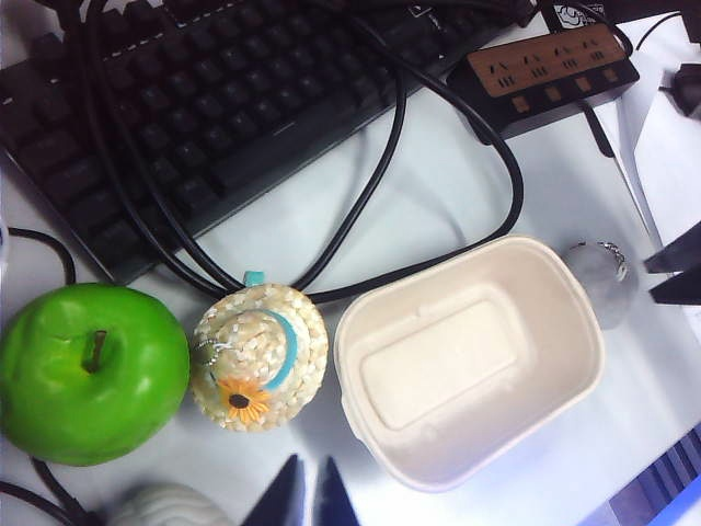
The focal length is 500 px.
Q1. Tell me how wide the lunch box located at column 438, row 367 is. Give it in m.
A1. 0.113 meters

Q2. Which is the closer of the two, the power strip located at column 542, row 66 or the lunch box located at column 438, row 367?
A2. The lunch box is the nearer one.

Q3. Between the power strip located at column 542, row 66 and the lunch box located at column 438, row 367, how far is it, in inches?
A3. My estimate is 11.2 inches.

